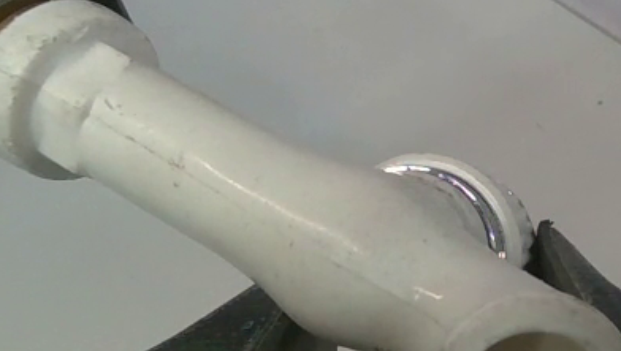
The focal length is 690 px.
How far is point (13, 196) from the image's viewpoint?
491 mm

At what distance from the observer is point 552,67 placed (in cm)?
62.9

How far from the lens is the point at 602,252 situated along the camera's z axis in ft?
1.57

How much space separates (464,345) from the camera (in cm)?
7.0

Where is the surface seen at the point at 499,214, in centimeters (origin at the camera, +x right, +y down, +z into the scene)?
(3.3, 0.7, 11.4)

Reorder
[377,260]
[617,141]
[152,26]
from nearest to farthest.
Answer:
[377,260] → [617,141] → [152,26]

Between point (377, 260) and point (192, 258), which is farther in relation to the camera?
point (192, 258)

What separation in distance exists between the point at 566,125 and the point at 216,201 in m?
0.54

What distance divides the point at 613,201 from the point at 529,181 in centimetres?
7.0

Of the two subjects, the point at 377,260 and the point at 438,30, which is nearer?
the point at 377,260

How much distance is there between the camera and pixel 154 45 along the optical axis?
60.9 centimetres

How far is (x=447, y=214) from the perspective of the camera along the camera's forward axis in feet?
0.28

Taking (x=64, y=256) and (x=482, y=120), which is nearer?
(x=64, y=256)

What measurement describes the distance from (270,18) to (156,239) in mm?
264

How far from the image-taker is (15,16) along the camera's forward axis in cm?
10.4

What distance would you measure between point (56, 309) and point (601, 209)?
1.259 feet

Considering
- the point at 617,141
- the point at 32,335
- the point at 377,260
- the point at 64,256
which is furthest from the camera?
the point at 617,141

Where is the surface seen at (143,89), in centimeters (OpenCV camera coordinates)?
(-2.2, -1.2, 9.8)

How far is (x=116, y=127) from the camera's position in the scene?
0.10 metres

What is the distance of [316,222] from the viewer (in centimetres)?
8.2

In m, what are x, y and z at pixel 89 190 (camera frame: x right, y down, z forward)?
(-0.145, 0.010, 0.498)

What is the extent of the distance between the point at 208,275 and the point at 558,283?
365mm
